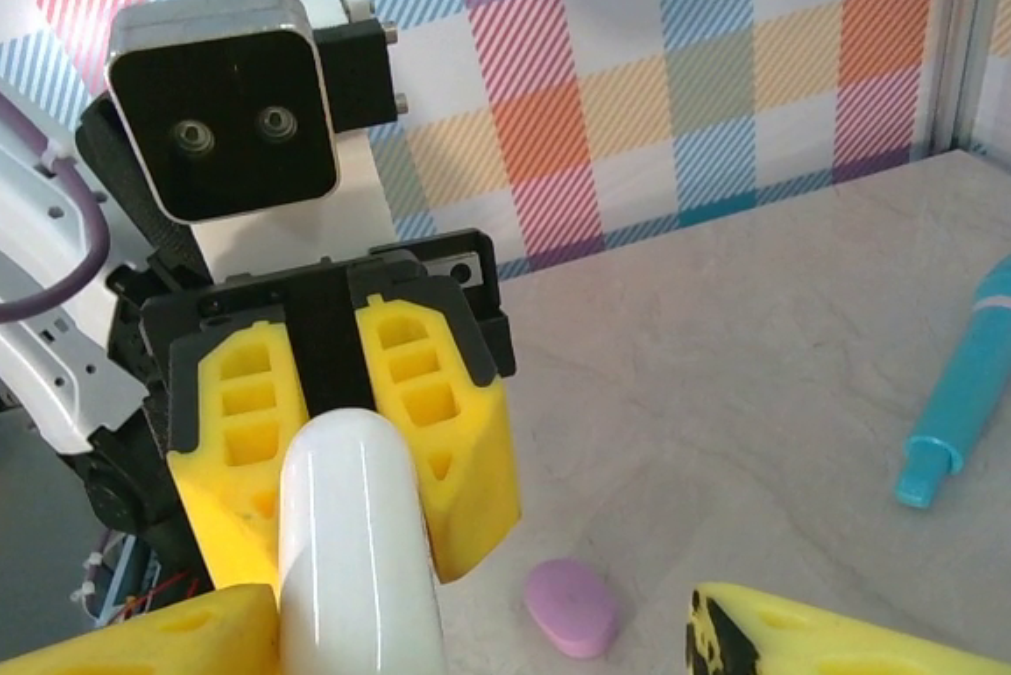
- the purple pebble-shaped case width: 6.1 centimeters
